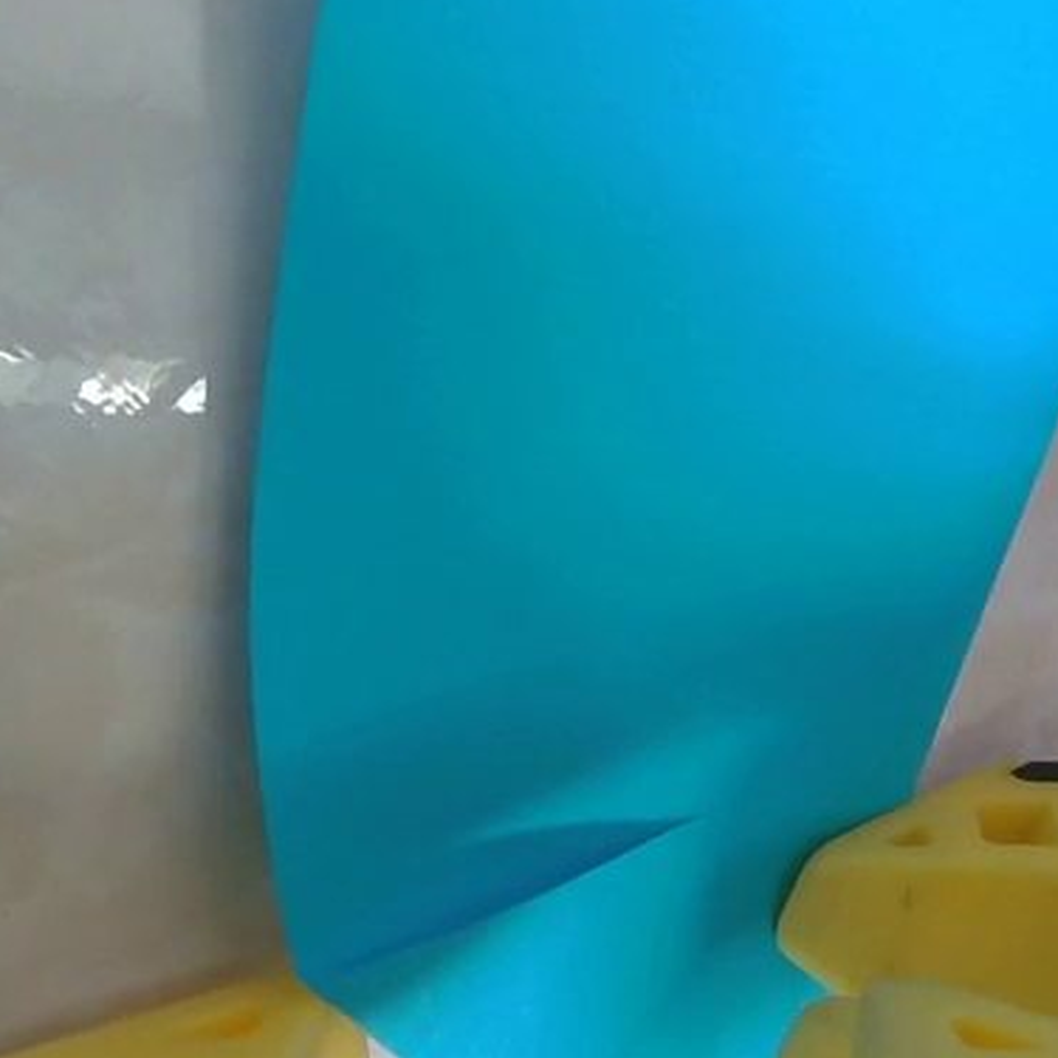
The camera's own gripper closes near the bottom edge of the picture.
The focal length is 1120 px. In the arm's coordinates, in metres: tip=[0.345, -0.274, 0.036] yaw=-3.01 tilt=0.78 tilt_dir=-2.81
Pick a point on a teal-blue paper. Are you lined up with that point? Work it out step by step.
Teal-blue paper: at (709, 244)
Going straight down, the gripper lands at: (508, 951)
Offset right in the picture ≈ 0.025 m
Offset up in the picture ≈ 0.062 m
Picture right, in the arm's axes = (cos(yaw), sin(yaw)) = (cos(-3.01), sin(-3.01)) = (-0.991, -0.131)
Picture up, in the arm's axes = (-sin(yaw), cos(yaw)) = (0.131, -0.991)
Move = offset right × picture right + offset up × picture up = 0.025 × (-0.991, -0.131) + 0.062 × (0.131, -0.991) = (-0.017, -0.065) m
Target = tip + move = (0.345, -0.274) + (-0.017, -0.065) = (0.328, -0.339) m
Distance to move = √((-0.017)² + (-0.065)²) = 0.067 m
Lined up (within 0.02 m)? 0.067 ≥ 0.02, so no
